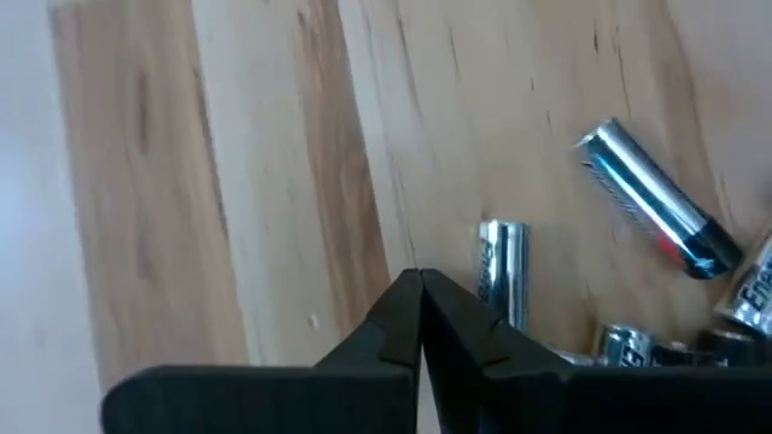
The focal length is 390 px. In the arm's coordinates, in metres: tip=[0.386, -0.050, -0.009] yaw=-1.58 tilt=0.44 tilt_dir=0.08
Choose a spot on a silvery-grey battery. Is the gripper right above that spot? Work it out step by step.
Silvery-grey battery: pixel (692, 239)
Going straight down, the gripper lands at: (424, 288)
Gap right in the image ≈ 0.067 m
Gap up in the image ≈ 0.013 m
Image right, in the arm's axes = (cos(yaw), sin(yaw)) = (cos(-1.58), sin(-1.58)) = (-0.009, -1.000)
Image up, in the arm's axes = (-sin(yaw), cos(yaw)) = (1.000, -0.009)
Move = gap right × image right + gap up × image up = 0.067 × (-0.009, -1.000) + 0.013 × (1.000, -0.009) = (0.012, -0.067) m
New position = tip + move = (0.386, -0.050) + (0.012, -0.067) = (0.398, -0.117) m
Distance to move = √(0.012² + (-0.067)²) = 0.068 m
Lined up (within 0.02 m)? 0.068 ≥ 0.02, so no
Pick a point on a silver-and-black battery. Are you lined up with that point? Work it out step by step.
Silver-and-black battery: pixel (623, 345)
Going straight down, the gripper lands at: (424, 288)
Gap right in the image ≈ 0.050 m
Gap up in the image ≈ -0.014 m
Image right, in the arm's axes = (cos(yaw), sin(yaw)) = (cos(-1.58), sin(-1.58)) = (-0.009, -1.000)
Image up, in the arm's axes = (-sin(yaw), cos(yaw)) = (1.000, -0.009)
Move = gap right × image right + gap up × image up = 0.050 × (-0.009, -1.000) + (-0.014) × (1.000, -0.009) = (-0.014, -0.050) m
New position = tip + move = (0.386, -0.050) + (-0.014, -0.050) = (0.372, -0.100) m
Distance to move = √((-0.014)² + (-0.050)²) = 0.052 m
Lined up (within 0.02 m)? 0.052 ≥ 0.02, so no
